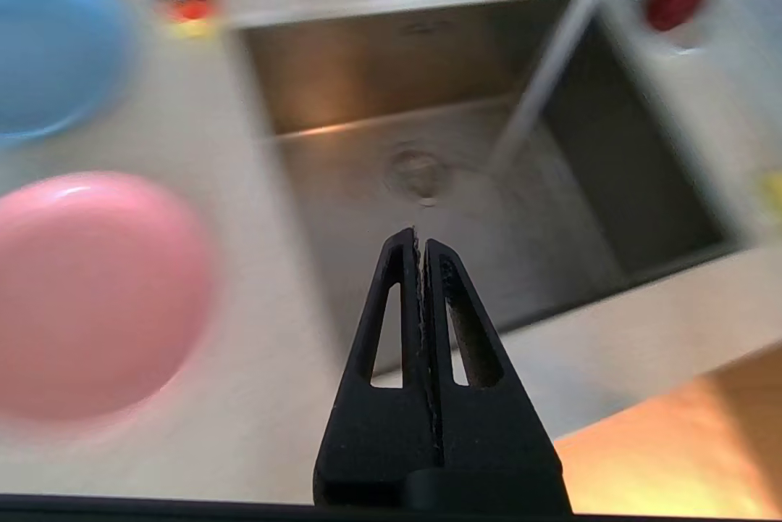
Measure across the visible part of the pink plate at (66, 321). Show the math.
Actual span ≈ 19.1 cm
Edge pixels: (56, 178), (73, 419)
Span in the image = sqrt((73 - 56)^2 + (419 - 178)^2) = 242 px
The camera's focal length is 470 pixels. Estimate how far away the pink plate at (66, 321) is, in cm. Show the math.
Depth = focal length * actual span / span in the image = 470 * 19.1 / 242 = 37.1 cm
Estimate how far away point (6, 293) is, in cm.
35.3
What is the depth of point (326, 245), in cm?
65.4
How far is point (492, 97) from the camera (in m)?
0.76
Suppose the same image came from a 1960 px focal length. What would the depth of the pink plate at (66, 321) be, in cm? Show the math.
Depth = focal length * actual span / span in the image = 1960 * 19.1 / 242 = 154.7 cm
